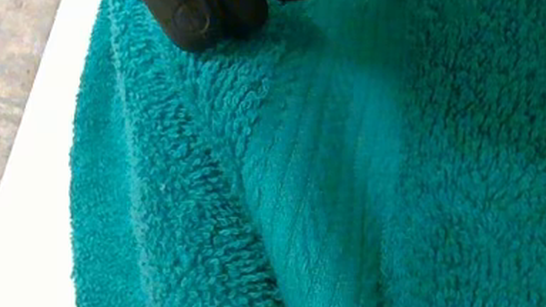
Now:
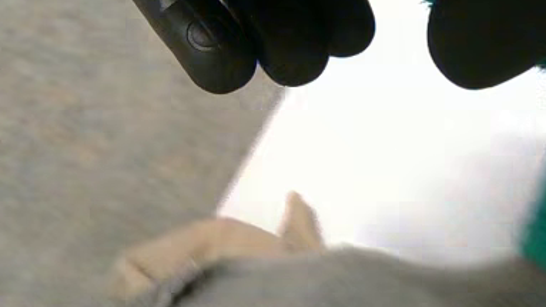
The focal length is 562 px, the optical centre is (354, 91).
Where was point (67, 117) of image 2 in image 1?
out of view
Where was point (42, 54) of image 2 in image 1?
out of view
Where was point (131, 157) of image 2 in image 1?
out of view
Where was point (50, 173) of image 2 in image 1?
out of view
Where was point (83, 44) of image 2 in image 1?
out of view
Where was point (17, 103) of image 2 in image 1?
out of view
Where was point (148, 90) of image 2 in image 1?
out of view
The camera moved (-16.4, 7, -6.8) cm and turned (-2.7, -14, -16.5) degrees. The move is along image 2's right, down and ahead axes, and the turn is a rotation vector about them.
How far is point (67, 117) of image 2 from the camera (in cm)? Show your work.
In image 1: out of view, so can't triangulate
Depth by eye ~ 54.1 cm
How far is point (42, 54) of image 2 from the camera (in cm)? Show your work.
In image 1: out of view, so can't triangulate
Depth by eye ~ 52.4 cm
